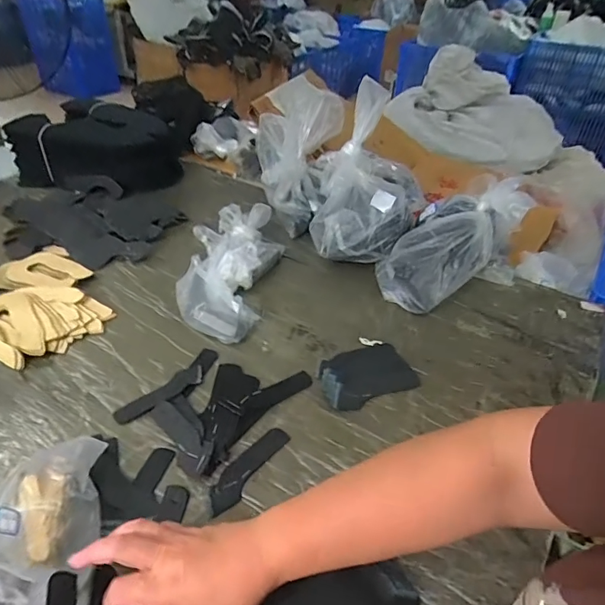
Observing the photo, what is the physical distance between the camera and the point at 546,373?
62.3cm

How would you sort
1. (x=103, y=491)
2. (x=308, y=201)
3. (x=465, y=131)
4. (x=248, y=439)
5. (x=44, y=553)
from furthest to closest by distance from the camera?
(x=465, y=131), (x=308, y=201), (x=248, y=439), (x=103, y=491), (x=44, y=553)

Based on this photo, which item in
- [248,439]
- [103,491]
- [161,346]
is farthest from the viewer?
[161,346]

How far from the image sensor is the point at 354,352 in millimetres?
646

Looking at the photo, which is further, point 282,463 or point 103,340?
point 103,340

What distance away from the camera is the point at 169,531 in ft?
1.27

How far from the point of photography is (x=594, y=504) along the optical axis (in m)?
0.30

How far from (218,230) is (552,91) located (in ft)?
7.15

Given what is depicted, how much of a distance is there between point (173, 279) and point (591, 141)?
7.707 feet

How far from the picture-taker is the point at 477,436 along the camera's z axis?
1.166ft

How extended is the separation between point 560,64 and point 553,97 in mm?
147

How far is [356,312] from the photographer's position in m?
0.72

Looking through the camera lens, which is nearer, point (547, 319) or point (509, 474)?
point (509, 474)

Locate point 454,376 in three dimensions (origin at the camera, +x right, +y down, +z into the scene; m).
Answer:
(0.206, 0.101, 0.618)

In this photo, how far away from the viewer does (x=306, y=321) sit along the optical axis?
70.2cm

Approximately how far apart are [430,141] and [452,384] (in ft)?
2.93

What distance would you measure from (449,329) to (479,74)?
897mm

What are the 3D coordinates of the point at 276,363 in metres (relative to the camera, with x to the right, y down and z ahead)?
(-0.036, 0.085, 0.638)

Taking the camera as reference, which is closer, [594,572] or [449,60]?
[594,572]

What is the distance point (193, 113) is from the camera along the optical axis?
124.6 cm

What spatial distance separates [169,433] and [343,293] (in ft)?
1.16

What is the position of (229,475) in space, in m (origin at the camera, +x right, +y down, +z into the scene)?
(-0.081, 0.191, 0.502)

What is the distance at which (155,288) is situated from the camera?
760mm
